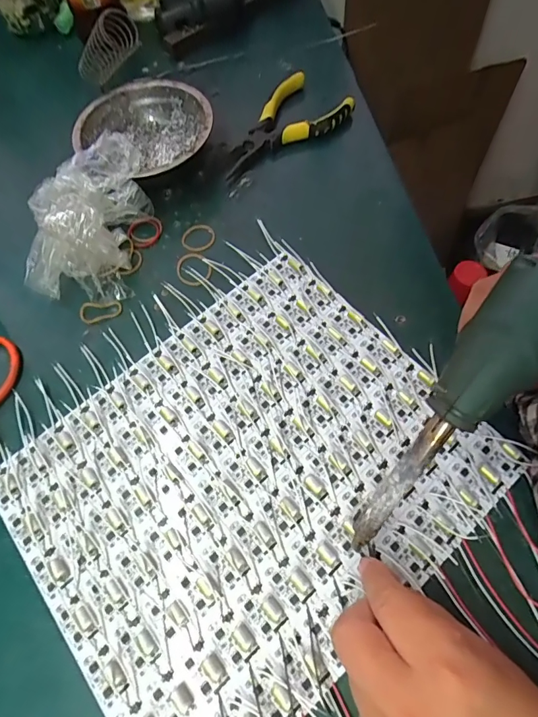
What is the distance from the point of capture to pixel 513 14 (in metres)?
0.535

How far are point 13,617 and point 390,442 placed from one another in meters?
0.265

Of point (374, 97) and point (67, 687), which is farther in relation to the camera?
point (374, 97)

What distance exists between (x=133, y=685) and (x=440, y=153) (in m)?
0.983

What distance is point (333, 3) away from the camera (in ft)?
1.862

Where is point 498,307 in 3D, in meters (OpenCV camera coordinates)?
(0.110, -0.024, 0.194)

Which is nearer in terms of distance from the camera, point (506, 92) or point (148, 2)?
point (148, 2)

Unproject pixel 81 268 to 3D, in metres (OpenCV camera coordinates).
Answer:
(-0.155, -0.074, 0.335)

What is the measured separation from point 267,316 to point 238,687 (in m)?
0.240

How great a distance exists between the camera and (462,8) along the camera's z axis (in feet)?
1.757

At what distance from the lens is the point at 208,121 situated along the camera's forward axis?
0.366 meters

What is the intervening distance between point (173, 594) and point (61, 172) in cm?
34.0

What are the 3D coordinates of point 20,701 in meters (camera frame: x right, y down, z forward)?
(-0.143, 0.197, 0.233)

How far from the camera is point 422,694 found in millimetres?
165

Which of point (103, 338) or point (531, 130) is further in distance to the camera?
point (531, 130)

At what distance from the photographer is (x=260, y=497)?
27.0 cm

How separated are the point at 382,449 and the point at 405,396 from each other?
4.1 cm

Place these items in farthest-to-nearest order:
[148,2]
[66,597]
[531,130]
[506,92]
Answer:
[531,130], [506,92], [148,2], [66,597]

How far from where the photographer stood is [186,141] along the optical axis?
396 mm

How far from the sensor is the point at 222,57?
1.443ft

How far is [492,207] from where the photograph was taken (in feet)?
3.315

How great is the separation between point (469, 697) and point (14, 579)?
26.5cm

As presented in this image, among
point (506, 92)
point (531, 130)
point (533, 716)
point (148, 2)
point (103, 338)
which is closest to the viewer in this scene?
point (533, 716)
